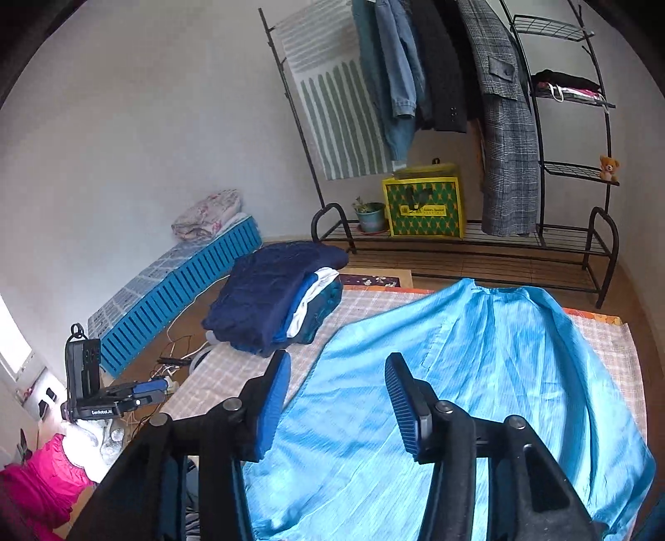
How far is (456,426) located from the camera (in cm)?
6.1

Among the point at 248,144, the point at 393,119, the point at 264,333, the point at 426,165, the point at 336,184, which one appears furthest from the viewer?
the point at 248,144

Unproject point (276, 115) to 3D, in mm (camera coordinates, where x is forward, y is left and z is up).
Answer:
(1368, 381, 1138)

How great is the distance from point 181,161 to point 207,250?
1065 mm

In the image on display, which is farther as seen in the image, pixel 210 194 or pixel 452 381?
pixel 210 194

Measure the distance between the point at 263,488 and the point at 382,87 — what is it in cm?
104.6

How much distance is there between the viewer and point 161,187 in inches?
78.74

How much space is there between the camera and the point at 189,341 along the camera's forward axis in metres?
1.372

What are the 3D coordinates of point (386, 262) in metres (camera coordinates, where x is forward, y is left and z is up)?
(1.378, -0.284, 0.144)

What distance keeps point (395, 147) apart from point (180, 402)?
104.8 cm

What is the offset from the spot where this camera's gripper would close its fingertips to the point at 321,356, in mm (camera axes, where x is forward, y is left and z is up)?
(425, 30, -112)

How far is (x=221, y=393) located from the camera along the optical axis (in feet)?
1.882

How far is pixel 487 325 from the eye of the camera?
47.8 centimetres

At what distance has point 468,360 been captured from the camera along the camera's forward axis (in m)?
0.431

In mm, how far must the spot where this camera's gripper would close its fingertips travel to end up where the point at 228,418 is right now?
71

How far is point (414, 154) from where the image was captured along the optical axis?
1.048 meters

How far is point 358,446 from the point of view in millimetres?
356

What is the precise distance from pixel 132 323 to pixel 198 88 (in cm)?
191.9

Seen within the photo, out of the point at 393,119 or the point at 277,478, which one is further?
the point at 393,119

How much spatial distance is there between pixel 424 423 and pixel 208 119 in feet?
7.686

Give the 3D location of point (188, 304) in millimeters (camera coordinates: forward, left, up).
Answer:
(1776, 1143, -125)

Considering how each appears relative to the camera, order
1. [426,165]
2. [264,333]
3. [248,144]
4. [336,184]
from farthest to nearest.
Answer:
[248,144], [336,184], [426,165], [264,333]

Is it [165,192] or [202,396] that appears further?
[165,192]

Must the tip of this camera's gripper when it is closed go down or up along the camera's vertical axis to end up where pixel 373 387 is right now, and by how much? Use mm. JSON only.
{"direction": "down", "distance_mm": 146}

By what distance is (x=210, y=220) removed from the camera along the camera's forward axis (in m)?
1.900

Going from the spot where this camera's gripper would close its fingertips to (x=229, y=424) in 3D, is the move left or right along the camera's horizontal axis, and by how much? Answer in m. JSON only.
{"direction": "left", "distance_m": 0.033}

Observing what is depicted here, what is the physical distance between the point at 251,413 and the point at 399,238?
114.4 centimetres
